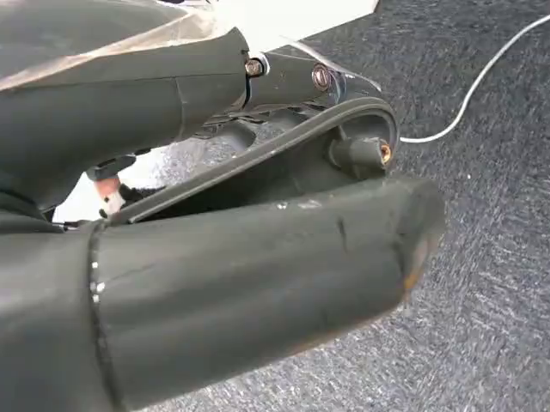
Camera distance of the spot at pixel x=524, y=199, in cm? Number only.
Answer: 55
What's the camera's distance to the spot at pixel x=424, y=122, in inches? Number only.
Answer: 28
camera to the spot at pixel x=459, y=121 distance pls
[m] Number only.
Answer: 0.66
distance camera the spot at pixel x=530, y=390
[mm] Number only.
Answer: 468
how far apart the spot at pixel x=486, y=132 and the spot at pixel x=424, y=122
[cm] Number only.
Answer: 12
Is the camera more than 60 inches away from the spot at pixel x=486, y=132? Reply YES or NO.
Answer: NO.
